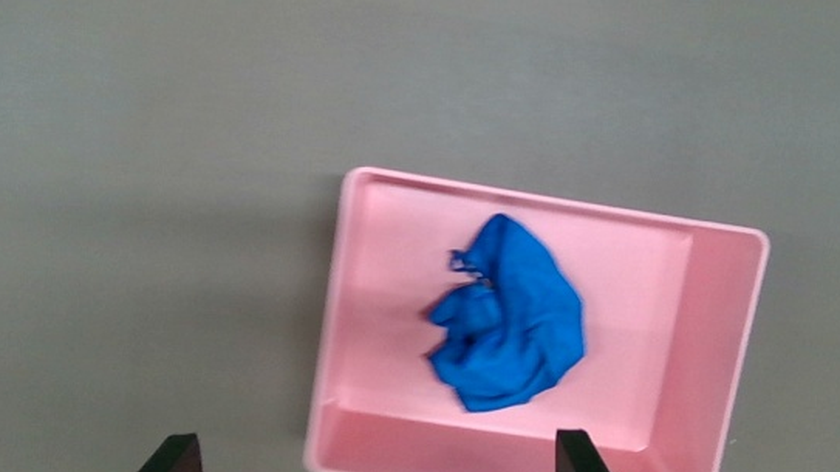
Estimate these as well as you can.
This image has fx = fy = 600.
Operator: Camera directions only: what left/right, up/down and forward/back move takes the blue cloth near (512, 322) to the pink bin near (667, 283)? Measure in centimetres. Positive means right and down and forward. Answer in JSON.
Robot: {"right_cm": 15.0, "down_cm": -3.0, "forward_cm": 3.4}
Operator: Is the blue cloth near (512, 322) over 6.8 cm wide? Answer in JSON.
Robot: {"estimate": true}
